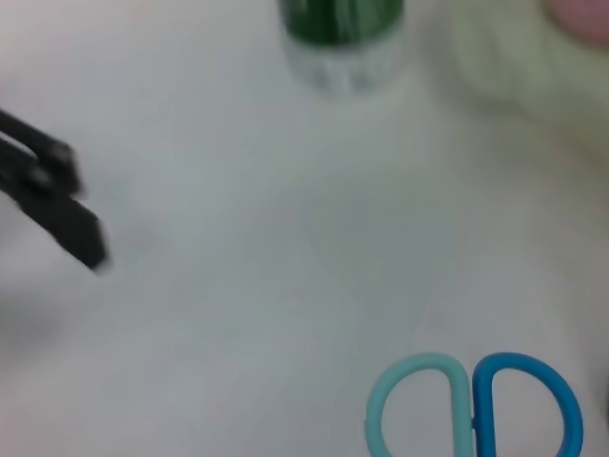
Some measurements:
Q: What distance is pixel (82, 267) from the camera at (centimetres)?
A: 32.7 cm
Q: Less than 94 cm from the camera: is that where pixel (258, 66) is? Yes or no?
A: yes
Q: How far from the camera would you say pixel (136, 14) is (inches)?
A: 16.6 in
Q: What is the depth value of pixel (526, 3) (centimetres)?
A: 37.4 cm
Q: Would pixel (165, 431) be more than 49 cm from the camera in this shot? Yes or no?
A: no
